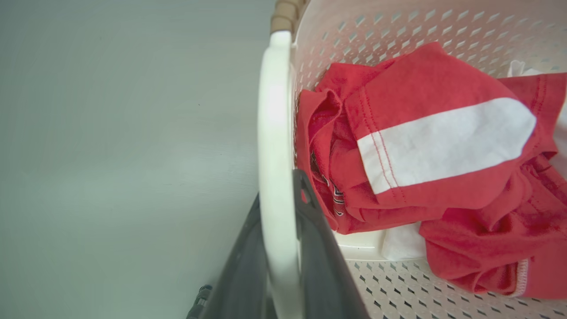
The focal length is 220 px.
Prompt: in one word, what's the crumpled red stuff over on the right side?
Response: clothing

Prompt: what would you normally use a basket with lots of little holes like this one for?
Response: it's normally used for holding and carrying laundry.

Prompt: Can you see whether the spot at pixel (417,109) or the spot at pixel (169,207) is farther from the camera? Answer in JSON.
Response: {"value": "spot at pixel (169,207)"}

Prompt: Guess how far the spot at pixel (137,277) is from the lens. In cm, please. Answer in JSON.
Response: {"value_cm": 35}

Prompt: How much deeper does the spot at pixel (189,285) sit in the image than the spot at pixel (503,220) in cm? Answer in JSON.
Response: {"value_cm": 20}

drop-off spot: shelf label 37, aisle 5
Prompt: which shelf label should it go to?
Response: shelf label 37

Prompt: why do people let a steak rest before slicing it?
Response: resting helps the meat hold onto its juices when it's cut.

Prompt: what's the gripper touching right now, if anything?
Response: it looks like it's at the curved white handle near the middle of the photo.

